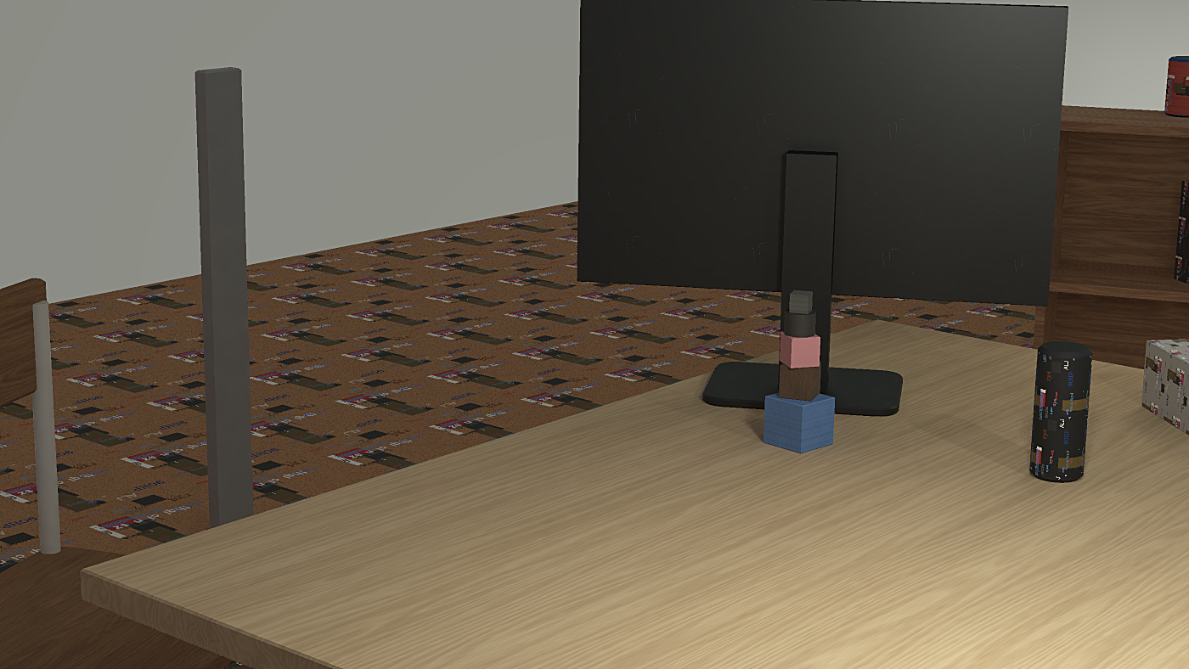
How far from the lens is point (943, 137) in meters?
2.248

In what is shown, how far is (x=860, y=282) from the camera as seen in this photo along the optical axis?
230.2cm

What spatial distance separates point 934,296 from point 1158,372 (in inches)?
10.20

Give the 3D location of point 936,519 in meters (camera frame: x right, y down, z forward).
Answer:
(0.321, 0.173, 1.919)

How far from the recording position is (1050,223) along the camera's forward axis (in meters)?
2.249

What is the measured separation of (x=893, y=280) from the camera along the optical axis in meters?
2.295

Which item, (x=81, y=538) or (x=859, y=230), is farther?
(x=81, y=538)

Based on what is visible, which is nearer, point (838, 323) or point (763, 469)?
point (763, 469)

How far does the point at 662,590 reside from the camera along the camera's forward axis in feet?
5.669

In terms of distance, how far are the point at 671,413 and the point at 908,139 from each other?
0.400 metres

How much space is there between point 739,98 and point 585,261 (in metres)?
0.260

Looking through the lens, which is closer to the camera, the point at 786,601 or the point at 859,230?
the point at 786,601

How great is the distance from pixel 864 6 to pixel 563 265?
4.844 meters

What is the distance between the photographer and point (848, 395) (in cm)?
230.1

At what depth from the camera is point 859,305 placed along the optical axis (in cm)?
652.3

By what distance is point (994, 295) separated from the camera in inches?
89.69

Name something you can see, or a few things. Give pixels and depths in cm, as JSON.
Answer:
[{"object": "block", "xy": [799, 382], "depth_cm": 211.8}, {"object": "can", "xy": [1061, 411], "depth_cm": 201.0}]

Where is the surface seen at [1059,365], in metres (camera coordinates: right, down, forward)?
(0.455, 0.030, 2.001)
